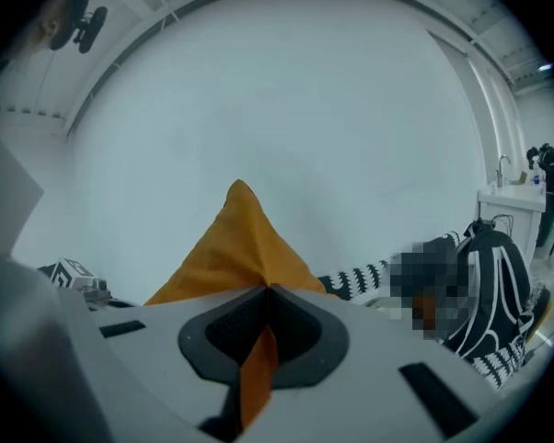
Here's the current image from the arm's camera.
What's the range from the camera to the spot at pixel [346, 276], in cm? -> 52 centimeters
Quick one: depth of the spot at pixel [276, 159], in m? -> 0.49 meters
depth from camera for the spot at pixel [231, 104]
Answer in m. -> 0.46 meters
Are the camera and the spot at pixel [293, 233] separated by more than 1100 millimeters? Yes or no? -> no
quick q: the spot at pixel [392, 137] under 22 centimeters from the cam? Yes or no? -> no
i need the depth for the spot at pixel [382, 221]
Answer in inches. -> 20 inches
